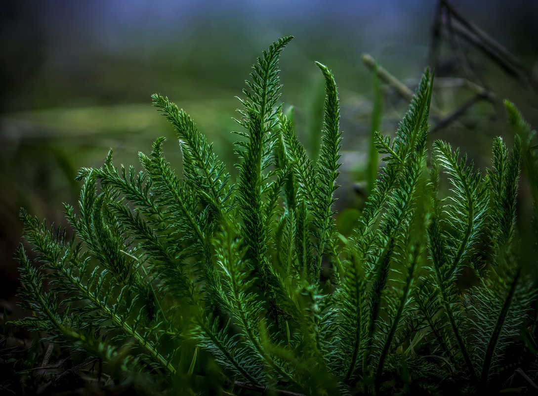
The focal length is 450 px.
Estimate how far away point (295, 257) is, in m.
0.208
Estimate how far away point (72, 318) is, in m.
0.200
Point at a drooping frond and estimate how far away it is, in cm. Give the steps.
Location: (327, 170)
Edge pixels: (315, 278), (332, 73)
Apparent span = sqrt((332 - 315)**2 + (278 - 73)**2) = 206 px
Real span ~ 9.0 cm
Distance from the camera = focal length * real span / apparent span = 450 * 9.0 / 206 = 19.7 cm
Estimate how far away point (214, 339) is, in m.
0.190
